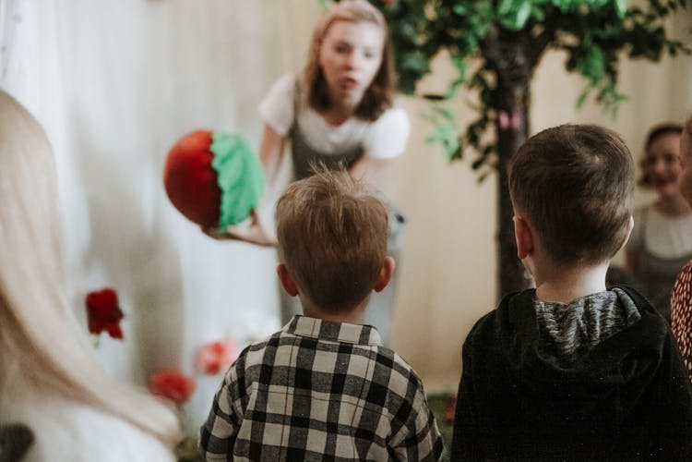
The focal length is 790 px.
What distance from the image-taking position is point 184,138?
5.64 ft

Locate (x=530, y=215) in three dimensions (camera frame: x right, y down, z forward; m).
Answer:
(0.22, -0.02, 0.94)

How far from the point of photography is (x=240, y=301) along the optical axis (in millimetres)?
2090

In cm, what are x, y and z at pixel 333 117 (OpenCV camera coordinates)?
(-3, -27, 185)

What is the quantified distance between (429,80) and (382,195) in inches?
59.1

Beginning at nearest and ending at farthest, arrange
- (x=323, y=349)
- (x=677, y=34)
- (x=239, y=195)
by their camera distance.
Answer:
(x=323, y=349) < (x=239, y=195) < (x=677, y=34)

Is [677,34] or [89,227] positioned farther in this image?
[677,34]

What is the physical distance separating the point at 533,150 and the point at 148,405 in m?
0.68

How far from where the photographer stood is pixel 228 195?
170 centimetres

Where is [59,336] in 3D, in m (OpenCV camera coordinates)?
(-0.40, 0.15, 1.09)

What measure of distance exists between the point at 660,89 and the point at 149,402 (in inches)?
79.1

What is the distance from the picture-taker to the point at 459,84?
1870 millimetres

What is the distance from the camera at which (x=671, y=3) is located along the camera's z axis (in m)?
1.91

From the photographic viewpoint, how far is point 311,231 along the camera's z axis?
3.21 ft

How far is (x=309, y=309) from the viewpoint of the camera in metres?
1.02

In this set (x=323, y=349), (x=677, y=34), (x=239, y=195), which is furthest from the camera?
(x=677, y=34)

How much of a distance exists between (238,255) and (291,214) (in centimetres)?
110

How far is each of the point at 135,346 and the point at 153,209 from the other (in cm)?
34

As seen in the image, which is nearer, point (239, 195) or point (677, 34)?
point (239, 195)

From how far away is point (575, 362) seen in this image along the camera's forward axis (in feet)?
2.92

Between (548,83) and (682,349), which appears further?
(548,83)

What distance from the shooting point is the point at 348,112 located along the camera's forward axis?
1.85 m

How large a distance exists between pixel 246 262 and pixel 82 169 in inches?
19.3
